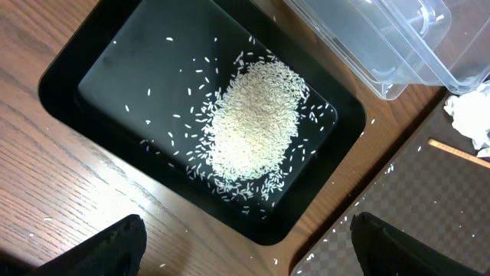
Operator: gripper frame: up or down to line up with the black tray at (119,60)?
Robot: It's up.
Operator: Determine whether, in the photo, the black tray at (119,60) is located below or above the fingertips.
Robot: In the photo, the black tray at (119,60) is above the fingertips.
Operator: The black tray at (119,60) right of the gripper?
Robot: no
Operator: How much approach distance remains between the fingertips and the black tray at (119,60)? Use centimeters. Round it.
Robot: Close to 18 centimeters.
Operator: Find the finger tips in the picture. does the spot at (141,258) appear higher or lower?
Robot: In the picture, the spot at (141,258) appears lower than the finger tips.
